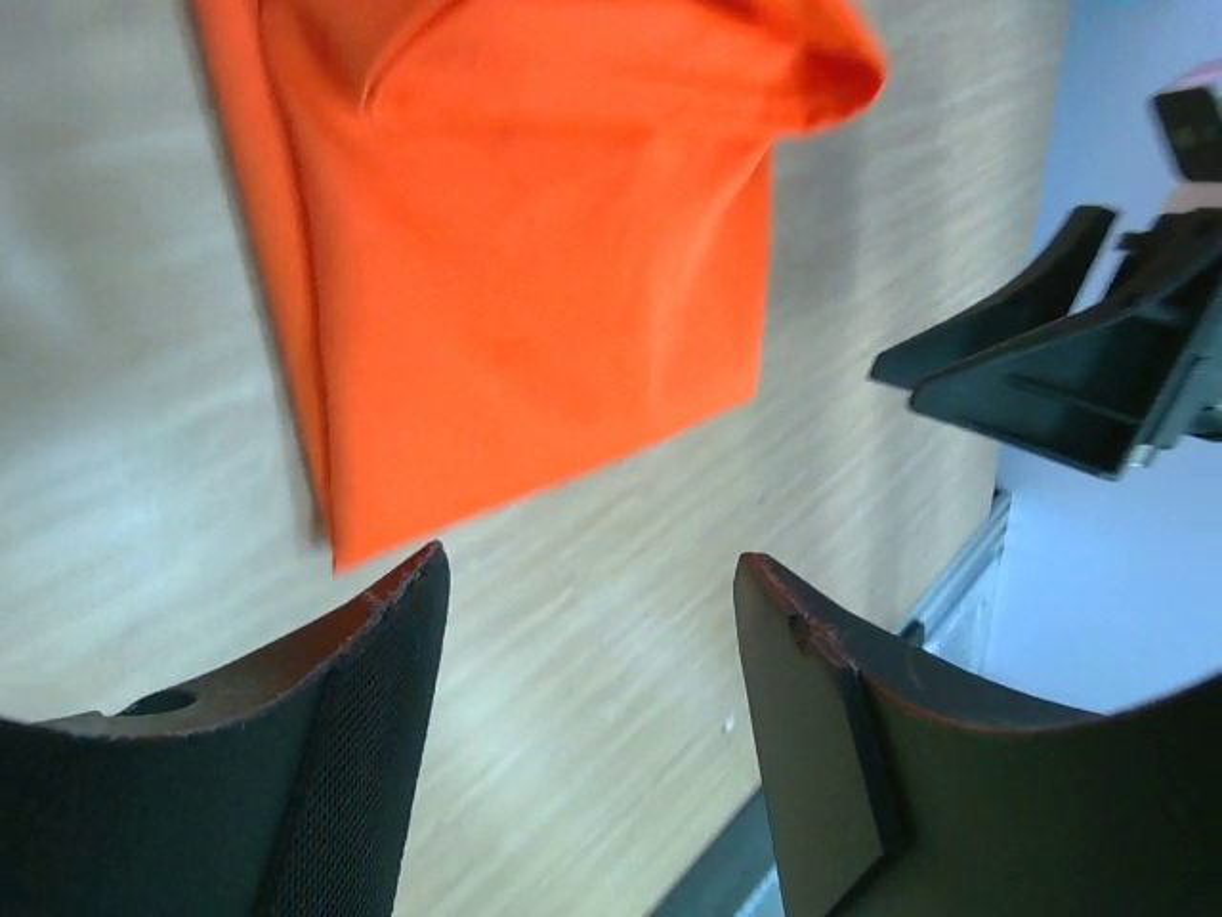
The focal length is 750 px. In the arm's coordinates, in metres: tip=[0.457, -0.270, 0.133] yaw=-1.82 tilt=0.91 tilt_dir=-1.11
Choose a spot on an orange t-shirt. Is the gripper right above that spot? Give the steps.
Orange t-shirt: at (506, 199)
Where the gripper would land: (356, 443)
Gap right in the image ≈ 0.054 m
Gap up in the image ≈ 0.066 m
Image right, in the arm's axes = (cos(yaw), sin(yaw)) = (cos(-1.82), sin(-1.82)) = (-0.247, -0.969)
Image up, in the arm's axes = (-sin(yaw), cos(yaw)) = (0.969, -0.247)
Move = gap right × image right + gap up × image up = 0.054 × (-0.247, -0.969) + 0.066 × (0.969, -0.247) = (0.051, -0.069) m
Goal = tip + move = (0.457, -0.270) + (0.051, -0.069) = (0.508, -0.339) m
Distance to move = √(0.051² + (-0.069)²) = 0.086 m
Lined up (within 0.02 m)? 0.086 ≥ 0.02, so no
